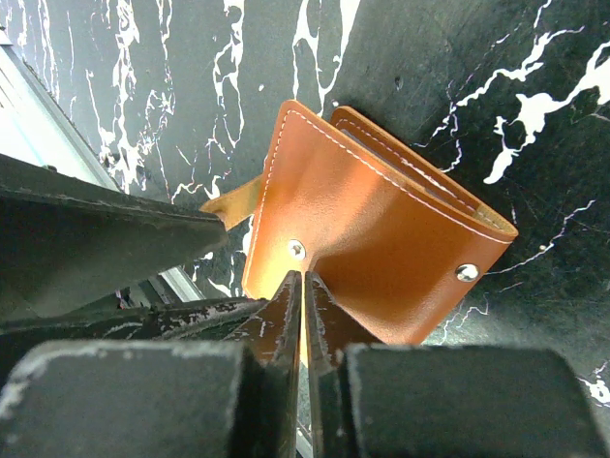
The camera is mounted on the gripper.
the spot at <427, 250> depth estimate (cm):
11.0
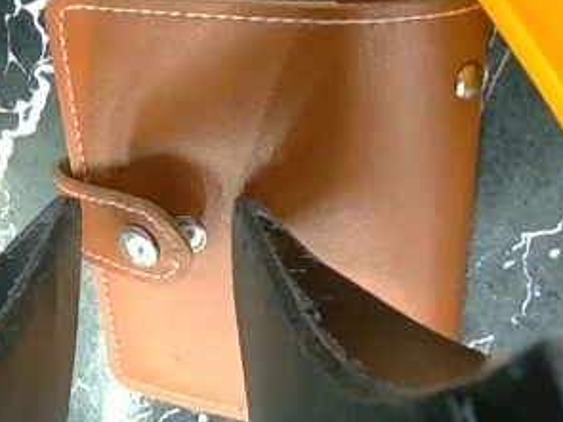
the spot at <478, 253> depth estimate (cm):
16.2
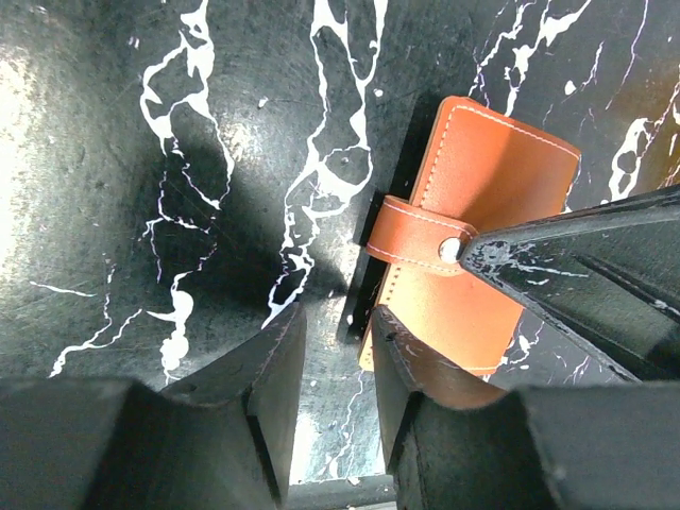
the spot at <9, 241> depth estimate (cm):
10.7
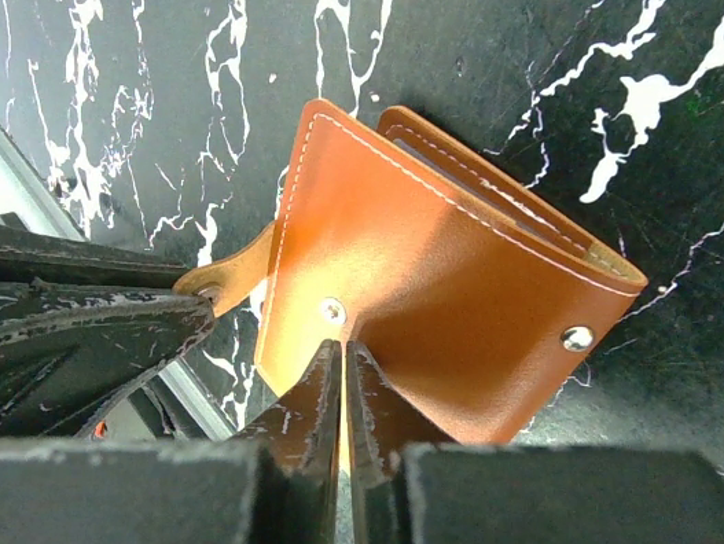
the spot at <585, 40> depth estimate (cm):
10.4
